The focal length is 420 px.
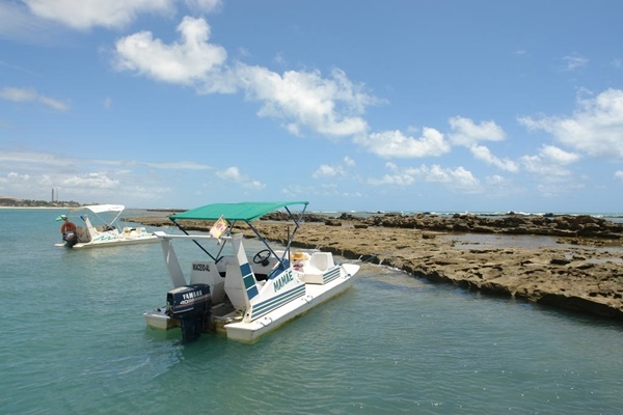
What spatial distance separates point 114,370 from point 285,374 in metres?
3.77

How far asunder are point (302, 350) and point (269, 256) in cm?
399

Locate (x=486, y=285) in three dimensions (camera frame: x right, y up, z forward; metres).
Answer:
(6.60, -2.96, 16.00)

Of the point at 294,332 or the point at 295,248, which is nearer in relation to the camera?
the point at 294,332

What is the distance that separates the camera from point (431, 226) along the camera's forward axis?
49125 millimetres

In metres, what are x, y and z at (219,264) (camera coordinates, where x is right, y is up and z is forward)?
(-2.71, -1.67, 12.51)

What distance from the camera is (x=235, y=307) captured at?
38.1ft

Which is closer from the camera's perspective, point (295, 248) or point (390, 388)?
point (390, 388)

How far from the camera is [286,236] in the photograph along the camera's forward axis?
40625 mm

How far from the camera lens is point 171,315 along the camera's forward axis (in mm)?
10188

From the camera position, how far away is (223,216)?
10.9 m

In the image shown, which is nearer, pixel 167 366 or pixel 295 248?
pixel 167 366

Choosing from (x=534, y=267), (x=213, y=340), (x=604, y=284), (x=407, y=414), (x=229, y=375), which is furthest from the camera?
(x=534, y=267)

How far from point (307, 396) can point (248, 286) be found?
3.55 m

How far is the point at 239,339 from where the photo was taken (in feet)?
34.3

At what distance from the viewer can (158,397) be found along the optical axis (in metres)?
8.06

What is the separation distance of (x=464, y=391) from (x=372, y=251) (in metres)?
18.3

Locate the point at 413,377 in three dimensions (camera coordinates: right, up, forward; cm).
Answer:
(210, -349, 873)

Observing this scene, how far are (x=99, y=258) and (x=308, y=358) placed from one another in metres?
23.1

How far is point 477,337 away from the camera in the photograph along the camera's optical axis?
11086 mm

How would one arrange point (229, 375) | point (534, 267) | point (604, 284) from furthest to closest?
point (534, 267) → point (604, 284) → point (229, 375)

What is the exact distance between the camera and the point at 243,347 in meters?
10.4

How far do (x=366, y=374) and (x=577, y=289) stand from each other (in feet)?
29.8
